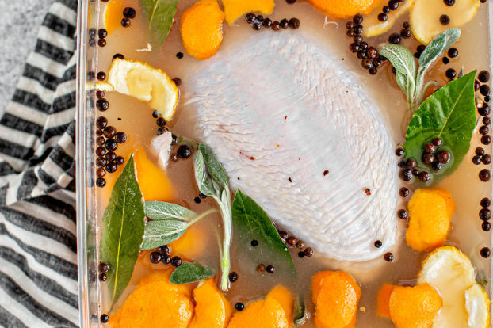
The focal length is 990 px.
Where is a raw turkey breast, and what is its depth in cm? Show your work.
Pixel: (302, 142)
Endpoints: (228, 50), (386, 248)
Size in the image = √((386 - 228)² + (248 - 50)²) = 253 px
True size ≈ 13.9 cm
Depth = focal length · true size / size in the image = 990 · 13.9 / 253 = 54.4 cm
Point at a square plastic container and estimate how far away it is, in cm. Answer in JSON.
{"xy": [89, 195], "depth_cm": 55.1}
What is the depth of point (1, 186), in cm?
59.5
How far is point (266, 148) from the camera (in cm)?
54.4
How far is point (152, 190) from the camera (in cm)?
54.6
